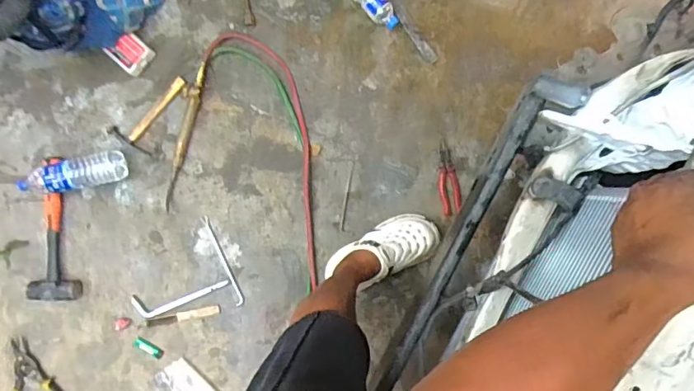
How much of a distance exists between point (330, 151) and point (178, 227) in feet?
1.499

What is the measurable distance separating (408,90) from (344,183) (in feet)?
0.966

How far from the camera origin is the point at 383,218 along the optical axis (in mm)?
1211

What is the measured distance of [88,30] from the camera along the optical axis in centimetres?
119.9

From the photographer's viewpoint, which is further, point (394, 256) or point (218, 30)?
point (218, 30)

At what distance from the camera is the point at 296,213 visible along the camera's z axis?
1.226 m

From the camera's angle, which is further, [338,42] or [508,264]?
[338,42]

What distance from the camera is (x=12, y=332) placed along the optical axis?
1.260m

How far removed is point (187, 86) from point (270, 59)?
0.781ft

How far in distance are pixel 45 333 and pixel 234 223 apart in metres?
0.613

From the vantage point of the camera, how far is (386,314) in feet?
3.959

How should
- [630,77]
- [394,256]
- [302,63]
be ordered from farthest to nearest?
[302,63] > [394,256] > [630,77]

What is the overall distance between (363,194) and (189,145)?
1.604ft

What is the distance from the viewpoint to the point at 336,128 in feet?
4.026

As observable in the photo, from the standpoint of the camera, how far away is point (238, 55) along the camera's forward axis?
123.8cm

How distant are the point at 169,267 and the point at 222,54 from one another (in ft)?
1.938

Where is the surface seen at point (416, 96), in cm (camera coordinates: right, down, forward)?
(18.1, -25.8, 120.0)

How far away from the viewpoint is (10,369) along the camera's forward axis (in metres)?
1.284

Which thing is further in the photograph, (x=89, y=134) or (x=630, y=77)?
(x=89, y=134)

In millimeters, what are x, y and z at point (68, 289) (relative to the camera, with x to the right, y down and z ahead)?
(-747, 251, 1242)

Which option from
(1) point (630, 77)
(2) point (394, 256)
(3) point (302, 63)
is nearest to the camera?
(1) point (630, 77)

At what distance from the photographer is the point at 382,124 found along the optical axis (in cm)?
121.3

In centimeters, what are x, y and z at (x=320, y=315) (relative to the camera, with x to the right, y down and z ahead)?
(-4.5, 20.1, 77.7)
